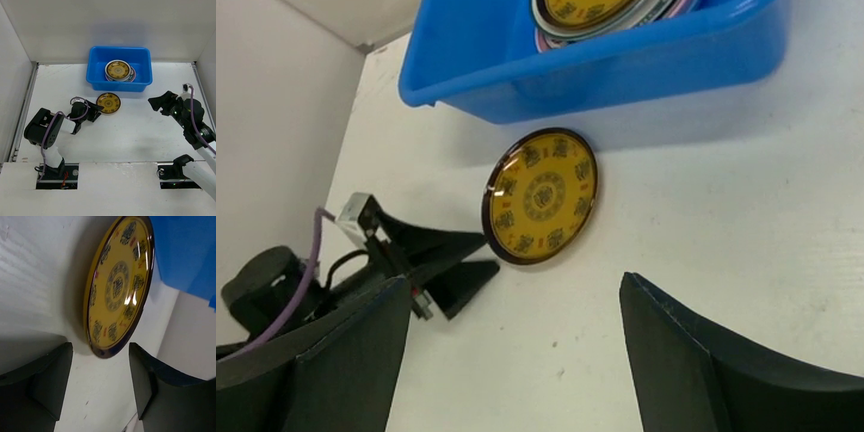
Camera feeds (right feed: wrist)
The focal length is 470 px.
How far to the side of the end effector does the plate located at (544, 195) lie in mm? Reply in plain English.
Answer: 21 millimeters right to line up with the plate located at (544, 195).
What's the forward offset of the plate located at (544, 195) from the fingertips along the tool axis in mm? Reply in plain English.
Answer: 264 millimeters more.
